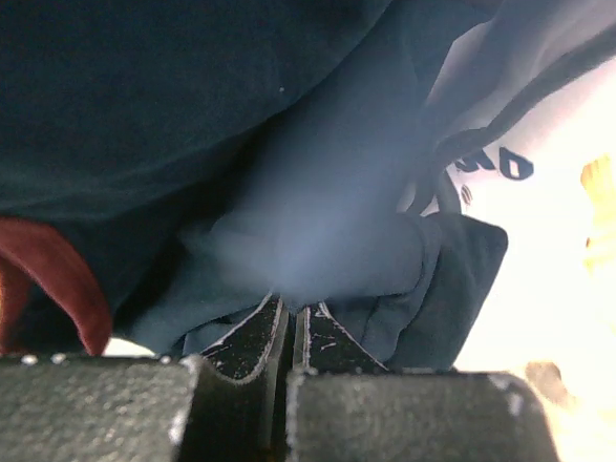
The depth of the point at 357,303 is 135 mm.
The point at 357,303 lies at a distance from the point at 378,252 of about 18 mm.
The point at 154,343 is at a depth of 137 mm.
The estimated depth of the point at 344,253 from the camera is 130 mm.
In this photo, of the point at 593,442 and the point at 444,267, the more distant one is the point at 593,442.
